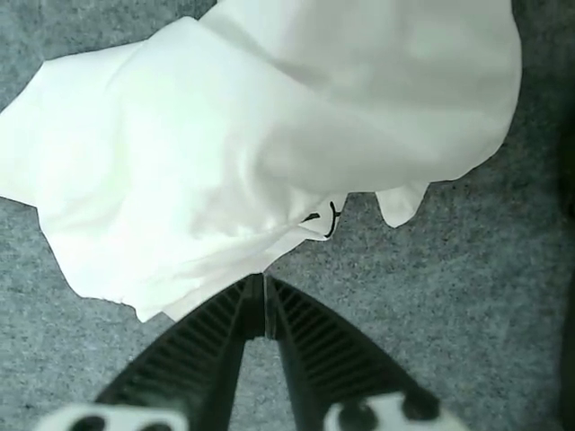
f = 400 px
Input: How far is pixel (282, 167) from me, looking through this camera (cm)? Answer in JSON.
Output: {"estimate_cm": 14.4}
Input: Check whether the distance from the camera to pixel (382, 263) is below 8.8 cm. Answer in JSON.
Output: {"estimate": false}
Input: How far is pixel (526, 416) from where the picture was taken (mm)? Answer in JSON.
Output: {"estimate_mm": 226}
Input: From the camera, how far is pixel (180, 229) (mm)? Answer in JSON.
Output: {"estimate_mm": 165}
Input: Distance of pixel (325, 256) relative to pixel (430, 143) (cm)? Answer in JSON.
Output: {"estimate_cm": 8.1}
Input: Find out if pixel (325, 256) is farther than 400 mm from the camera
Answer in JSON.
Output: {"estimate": false}
